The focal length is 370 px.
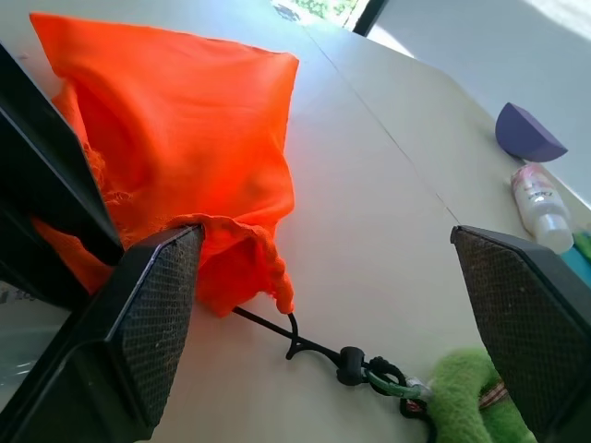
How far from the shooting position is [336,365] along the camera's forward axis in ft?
0.48

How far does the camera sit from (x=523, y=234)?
1.124 feet

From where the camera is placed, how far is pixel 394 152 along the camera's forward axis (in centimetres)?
33.4

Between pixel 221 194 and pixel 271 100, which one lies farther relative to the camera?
pixel 271 100

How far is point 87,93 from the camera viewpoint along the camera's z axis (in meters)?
0.14

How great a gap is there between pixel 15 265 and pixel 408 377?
0.15m

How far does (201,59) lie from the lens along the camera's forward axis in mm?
184

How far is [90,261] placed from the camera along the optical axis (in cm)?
8.3

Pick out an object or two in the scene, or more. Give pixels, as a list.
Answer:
- thin black cord (268, 324)

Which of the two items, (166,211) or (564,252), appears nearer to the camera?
(166,211)

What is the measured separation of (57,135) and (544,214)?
395mm

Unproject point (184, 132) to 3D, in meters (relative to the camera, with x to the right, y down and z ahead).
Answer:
(-0.039, -0.033, 0.134)

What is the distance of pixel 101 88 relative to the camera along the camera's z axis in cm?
14.0

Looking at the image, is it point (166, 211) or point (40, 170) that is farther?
point (166, 211)

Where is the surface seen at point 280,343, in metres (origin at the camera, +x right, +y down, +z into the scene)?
(-0.004, 0.047, 0.141)

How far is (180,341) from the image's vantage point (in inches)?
3.17

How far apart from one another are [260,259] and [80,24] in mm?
138

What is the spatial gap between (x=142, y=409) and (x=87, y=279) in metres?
0.03
